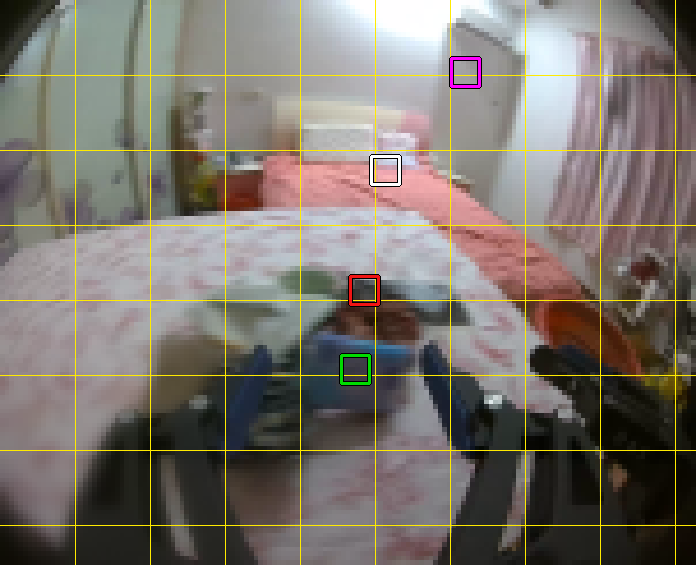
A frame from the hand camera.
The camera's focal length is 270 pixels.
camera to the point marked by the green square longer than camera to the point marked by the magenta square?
nope
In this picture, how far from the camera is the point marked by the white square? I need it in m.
about 1.98 metres
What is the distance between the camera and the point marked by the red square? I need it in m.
about 0.28 metres
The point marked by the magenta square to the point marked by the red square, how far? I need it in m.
about 3.02 metres
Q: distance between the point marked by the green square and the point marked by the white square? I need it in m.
about 2.07 metres
